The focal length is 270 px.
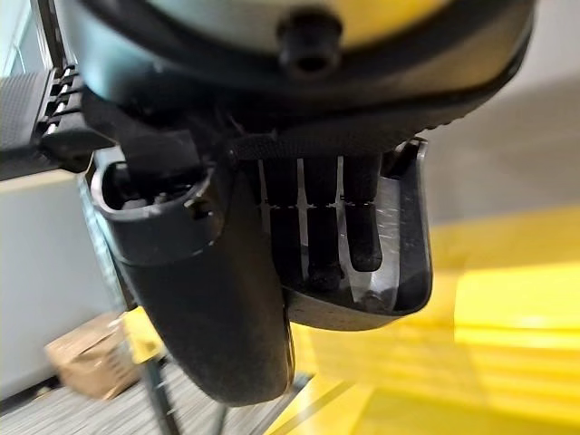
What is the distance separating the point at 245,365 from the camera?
0.080 m

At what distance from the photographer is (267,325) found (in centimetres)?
7.5

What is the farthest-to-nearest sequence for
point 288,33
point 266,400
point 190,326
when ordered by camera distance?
point 266,400, point 190,326, point 288,33

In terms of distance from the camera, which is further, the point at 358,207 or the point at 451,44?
the point at 358,207

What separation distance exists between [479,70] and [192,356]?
98mm

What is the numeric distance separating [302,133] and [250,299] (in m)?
0.043

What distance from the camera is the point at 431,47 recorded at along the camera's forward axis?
0.169ft

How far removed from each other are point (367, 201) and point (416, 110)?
0.206 ft

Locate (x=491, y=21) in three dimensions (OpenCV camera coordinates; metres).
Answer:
(0.037, -0.038, 0.050)

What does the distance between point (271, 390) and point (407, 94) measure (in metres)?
0.093

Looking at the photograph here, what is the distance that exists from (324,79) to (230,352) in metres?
0.072

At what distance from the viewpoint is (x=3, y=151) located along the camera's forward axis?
16.9cm

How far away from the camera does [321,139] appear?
0.069m

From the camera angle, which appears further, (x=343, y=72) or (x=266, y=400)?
(x=266, y=400)

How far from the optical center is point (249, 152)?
7.0 cm

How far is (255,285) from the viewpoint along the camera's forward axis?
0.068 m

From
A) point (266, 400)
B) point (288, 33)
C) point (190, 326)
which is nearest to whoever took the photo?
point (288, 33)

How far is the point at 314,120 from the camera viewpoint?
0.204 ft

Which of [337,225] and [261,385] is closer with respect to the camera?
[261,385]

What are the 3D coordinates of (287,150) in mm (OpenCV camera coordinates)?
(0, -20, 71)

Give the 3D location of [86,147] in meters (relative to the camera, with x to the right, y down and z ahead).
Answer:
(-0.132, -0.053, 0.178)

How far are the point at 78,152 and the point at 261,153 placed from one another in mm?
174

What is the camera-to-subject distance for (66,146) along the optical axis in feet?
0.583
